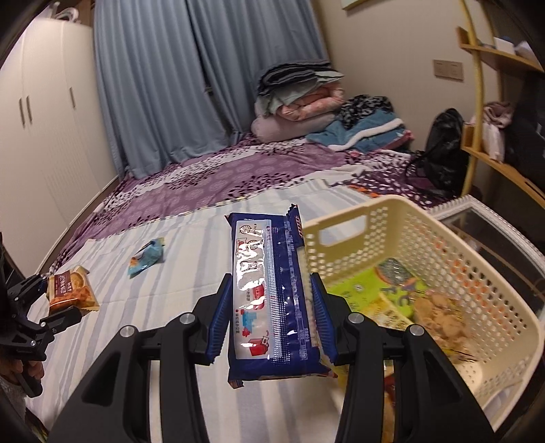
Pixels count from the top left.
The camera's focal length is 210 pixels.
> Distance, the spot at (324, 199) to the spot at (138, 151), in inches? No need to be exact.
They're about 59 inches apart.
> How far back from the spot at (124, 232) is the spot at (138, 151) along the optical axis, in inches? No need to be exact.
The spot at (138, 151) is farther by 23 inches.
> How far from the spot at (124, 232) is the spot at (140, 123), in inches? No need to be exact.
Around 39 inches.
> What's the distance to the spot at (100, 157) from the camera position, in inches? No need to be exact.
Somewhere near 43 inches.
